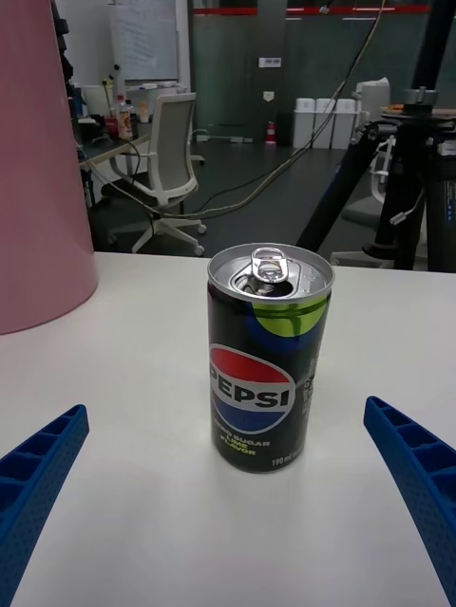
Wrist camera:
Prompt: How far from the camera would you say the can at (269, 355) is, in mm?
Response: Around 146 millimeters

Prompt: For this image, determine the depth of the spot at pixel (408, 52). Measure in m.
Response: Around 5.435 meters

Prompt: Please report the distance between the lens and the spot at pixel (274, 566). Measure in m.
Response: Around 0.151 meters

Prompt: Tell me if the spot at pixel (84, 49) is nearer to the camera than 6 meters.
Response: Yes

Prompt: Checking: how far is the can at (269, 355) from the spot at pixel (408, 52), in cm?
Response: Around 703.7 centimeters

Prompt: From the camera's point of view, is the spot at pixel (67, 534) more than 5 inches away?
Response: Yes

